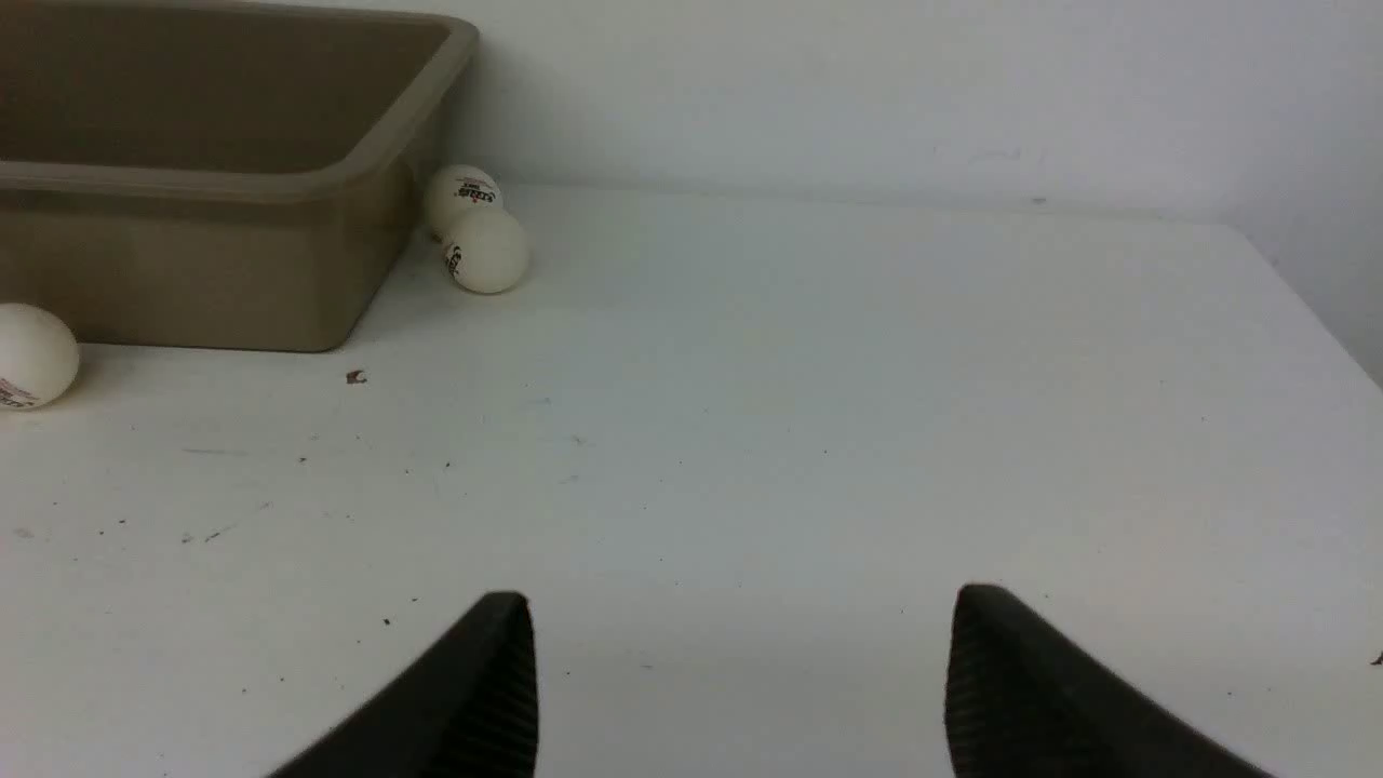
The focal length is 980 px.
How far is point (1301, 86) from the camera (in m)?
0.546
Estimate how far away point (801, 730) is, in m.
0.296
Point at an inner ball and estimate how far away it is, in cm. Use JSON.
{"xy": [462, 193], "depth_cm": 49.0}
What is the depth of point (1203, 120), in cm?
55.9
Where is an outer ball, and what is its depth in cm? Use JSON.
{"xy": [486, 251], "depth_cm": 46.0}
